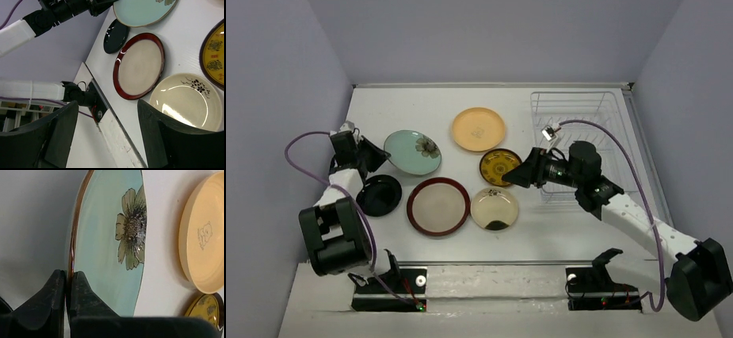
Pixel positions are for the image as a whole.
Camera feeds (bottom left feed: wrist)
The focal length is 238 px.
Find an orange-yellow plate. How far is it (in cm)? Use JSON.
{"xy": [214, 228], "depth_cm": 41.7}
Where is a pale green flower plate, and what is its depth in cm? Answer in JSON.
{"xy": [111, 233], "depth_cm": 21.2}
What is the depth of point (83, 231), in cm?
17.4
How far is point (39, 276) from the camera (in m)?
0.23
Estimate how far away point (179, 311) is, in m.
0.39
